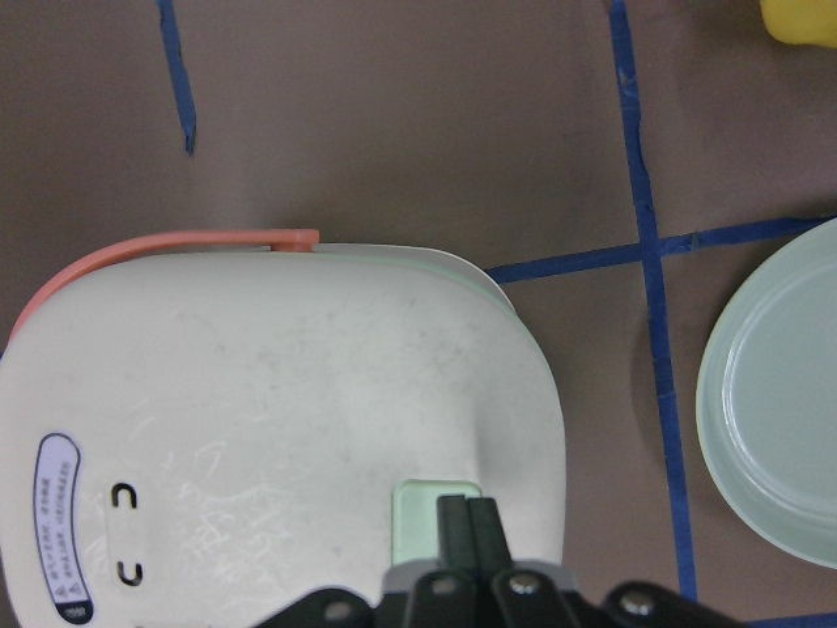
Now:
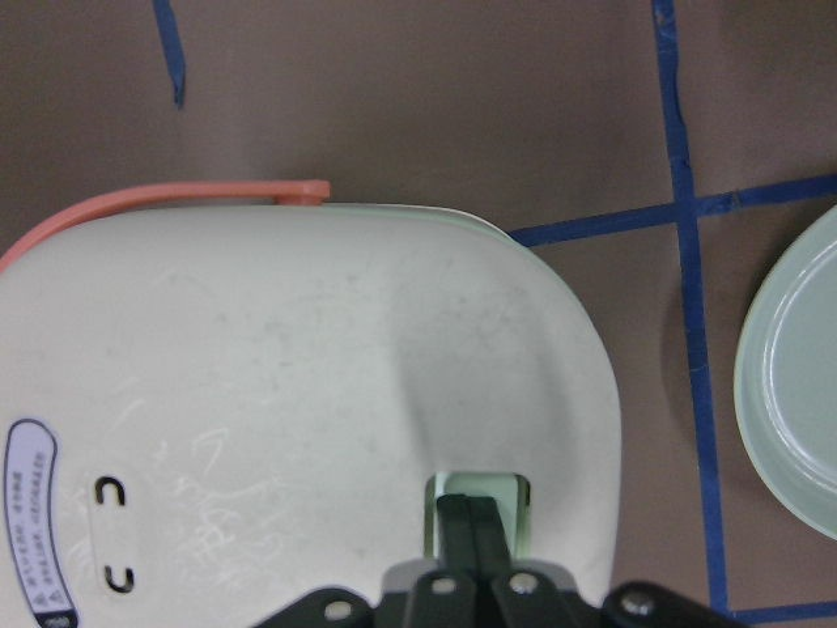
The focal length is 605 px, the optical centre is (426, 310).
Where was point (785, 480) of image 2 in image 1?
[747, 501]
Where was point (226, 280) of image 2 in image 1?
[226, 317]
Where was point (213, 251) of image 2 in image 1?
[216, 293]
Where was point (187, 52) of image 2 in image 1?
[198, 107]
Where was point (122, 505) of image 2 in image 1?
[134, 508]
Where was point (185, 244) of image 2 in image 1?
[192, 286]
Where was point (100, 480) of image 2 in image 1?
[116, 486]
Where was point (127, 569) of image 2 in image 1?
[137, 564]
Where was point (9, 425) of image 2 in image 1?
[40, 439]
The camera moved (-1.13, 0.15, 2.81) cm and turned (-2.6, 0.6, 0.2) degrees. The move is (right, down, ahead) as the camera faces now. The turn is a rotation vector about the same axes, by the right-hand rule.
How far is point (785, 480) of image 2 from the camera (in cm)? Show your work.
Same point in image 1: (747, 501)
Lens distortion: small
Corrected for the turn = (747, 501) rotated by (2.6, -0.6, -0.2) degrees = (735, 469)
Parallax in x = 735 - 785 = -50 px
Pixels from centre = 735 - 426 = 309 px
Depth = (focal length × move right - pixels from centre × move ahead) / parallax = (605 × (-1.13) - 309 × 2.81) / (-50) = (-683.65 - 868.29) / (-50) = -1551.94 / (-50) = 31.0 cm
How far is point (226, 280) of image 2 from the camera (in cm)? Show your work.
Same point in image 1: (226, 317)
Lens distortion: small
Corrected for the turn = (226, 317) rotated by (2.6, -0.6, -0.2) degrees = (219, 290)
Parallax in y = 290 - 280 = 10 px
Pixels from centre = 290 - 310 = -20 px
Depth = (focal length × move down - pixels from centre × move ahead) / parallax = (605 × 0.15 - (-20) × 2.81) / 10 = (90.75 - (-56.2)) / 10 = 146.95 / 10 = 14.7 cm
